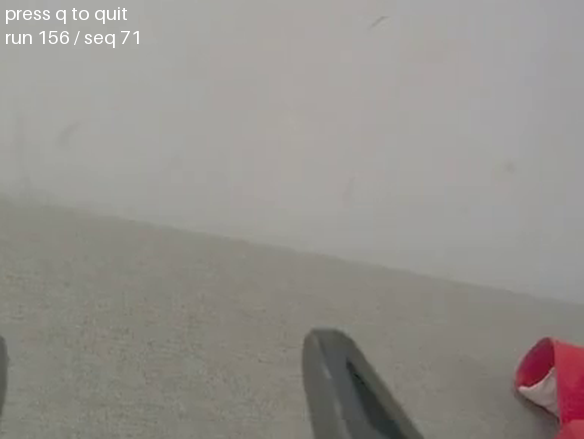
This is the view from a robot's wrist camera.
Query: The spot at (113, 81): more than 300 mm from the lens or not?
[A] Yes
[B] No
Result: [A]
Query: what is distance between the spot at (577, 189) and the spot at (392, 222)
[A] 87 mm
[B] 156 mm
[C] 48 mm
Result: [B]
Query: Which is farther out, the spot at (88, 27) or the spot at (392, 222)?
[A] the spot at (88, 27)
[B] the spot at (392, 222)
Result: [B]
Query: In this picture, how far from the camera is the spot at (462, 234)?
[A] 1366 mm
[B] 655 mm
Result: [B]
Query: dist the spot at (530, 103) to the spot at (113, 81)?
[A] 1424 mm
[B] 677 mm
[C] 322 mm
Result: [C]
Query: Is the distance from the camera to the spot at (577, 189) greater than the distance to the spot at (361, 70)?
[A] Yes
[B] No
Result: [A]
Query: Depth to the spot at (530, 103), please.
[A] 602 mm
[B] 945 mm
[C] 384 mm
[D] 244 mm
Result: [A]
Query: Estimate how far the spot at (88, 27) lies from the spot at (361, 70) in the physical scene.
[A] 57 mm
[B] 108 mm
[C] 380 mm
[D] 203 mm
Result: [D]
